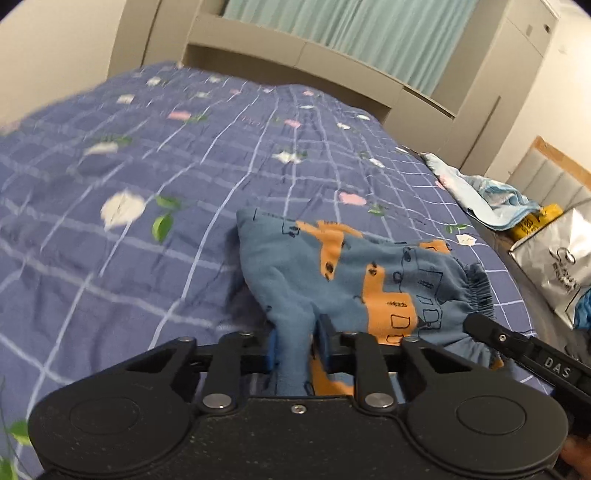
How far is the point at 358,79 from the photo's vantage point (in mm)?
1455

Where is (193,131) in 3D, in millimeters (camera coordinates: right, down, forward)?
(-175, -205, 404)

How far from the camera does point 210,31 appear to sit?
46.81 inches

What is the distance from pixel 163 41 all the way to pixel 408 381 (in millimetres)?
1954

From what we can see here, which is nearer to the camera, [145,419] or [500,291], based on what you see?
[145,419]

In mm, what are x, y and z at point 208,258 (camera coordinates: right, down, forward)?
(-71, 3, 210)

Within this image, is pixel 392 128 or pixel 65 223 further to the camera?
pixel 392 128

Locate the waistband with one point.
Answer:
(480, 295)

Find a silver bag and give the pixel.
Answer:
(557, 258)

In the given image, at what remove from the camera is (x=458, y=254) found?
39.2 centimetres

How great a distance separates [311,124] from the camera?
2.196ft

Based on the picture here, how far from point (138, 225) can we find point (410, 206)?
42.5 cm

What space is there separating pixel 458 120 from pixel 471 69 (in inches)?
18.27

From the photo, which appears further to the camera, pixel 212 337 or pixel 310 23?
pixel 310 23

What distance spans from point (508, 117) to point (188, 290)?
248.7 centimetres

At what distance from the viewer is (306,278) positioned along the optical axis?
0.179 m

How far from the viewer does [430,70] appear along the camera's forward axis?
1.738 meters

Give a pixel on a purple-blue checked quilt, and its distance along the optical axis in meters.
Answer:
[147, 192], 0.244 meters

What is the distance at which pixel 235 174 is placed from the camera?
0.344m

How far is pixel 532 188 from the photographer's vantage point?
118.6 cm
